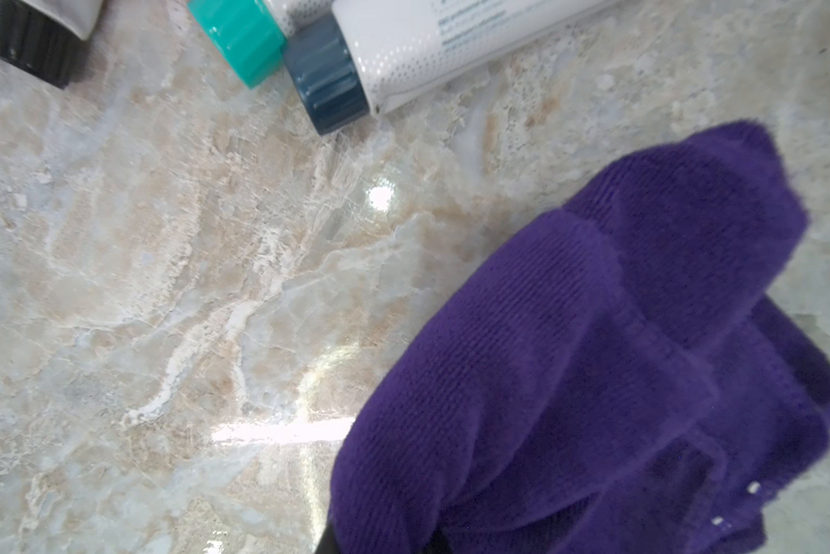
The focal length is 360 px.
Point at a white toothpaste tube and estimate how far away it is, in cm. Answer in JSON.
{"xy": [383, 49], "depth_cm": 10.7}
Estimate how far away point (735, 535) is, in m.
0.15
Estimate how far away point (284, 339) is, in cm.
15.8
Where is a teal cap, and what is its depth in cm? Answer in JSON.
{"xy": [238, 23], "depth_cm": 10.9}
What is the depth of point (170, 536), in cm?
18.7
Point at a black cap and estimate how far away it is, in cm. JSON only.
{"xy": [316, 56], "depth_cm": 10.7}
